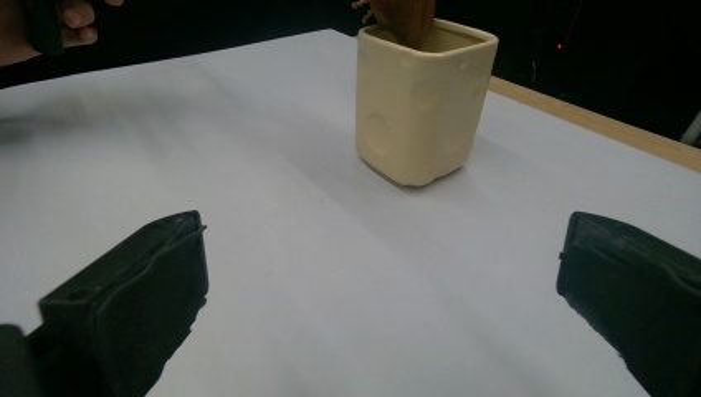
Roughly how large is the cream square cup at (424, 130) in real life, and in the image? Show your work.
Real span ≈ 12.3 cm
Edges: (423, 184), (427, 37)
Apparent span = √((427 - 423)² + (184 - 37)²) = 147 px
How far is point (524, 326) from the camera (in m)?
0.20
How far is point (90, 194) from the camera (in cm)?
28.6
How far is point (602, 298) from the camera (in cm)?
7.4
